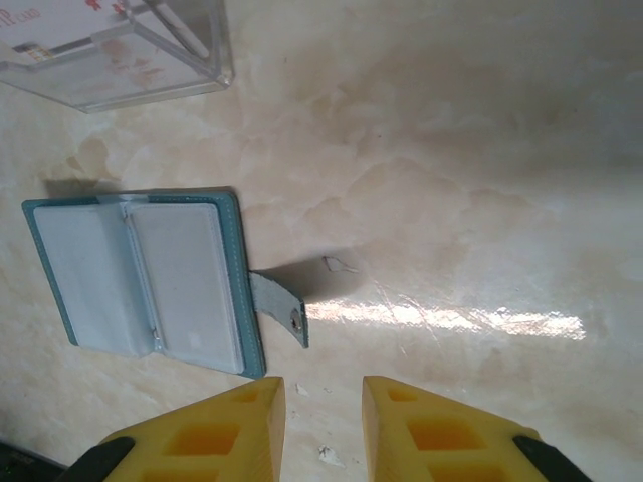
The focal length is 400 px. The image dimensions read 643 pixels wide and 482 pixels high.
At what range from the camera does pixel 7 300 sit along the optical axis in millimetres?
333

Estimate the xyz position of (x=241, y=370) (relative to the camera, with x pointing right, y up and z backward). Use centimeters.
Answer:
(-4.4, -6.8, -21.6)

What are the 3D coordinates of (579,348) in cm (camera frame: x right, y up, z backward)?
(9.4, -3.8, -14.2)

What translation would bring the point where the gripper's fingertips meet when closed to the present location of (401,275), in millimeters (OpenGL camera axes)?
(32, 23, -71)

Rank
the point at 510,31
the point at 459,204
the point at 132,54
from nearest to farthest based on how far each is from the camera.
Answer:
the point at 510,31 → the point at 459,204 → the point at 132,54

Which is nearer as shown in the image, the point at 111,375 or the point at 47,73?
the point at 47,73

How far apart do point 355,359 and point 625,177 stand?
0.128 metres

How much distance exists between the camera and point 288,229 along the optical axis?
0.598ft

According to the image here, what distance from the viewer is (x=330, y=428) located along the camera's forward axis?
0.691 ft

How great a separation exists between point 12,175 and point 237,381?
0.211 m

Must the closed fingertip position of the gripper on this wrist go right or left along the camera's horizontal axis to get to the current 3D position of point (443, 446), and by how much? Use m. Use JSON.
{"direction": "right", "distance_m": 0.022}

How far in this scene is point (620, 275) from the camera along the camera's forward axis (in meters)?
0.129

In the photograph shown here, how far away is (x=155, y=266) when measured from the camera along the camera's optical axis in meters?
0.216

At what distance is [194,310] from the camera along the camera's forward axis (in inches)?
8.43

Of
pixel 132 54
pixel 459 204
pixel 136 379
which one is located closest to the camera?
pixel 459 204

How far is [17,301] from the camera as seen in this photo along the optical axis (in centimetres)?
32.6

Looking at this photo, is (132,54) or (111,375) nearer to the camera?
(132,54)

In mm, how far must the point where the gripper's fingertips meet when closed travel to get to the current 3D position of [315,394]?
122

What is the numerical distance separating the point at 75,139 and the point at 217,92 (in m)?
0.111

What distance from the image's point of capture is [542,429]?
158 mm

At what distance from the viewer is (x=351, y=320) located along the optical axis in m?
0.183

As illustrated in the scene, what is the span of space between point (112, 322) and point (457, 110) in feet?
0.725

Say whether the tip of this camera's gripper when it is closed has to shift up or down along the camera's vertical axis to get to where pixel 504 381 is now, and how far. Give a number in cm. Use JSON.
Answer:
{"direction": "down", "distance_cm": 2.0}

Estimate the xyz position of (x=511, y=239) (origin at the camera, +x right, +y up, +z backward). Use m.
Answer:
(0.068, 0.002, -0.141)

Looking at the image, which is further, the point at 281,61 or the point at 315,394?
the point at 315,394

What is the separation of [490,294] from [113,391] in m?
0.287

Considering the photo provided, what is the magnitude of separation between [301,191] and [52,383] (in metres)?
0.321
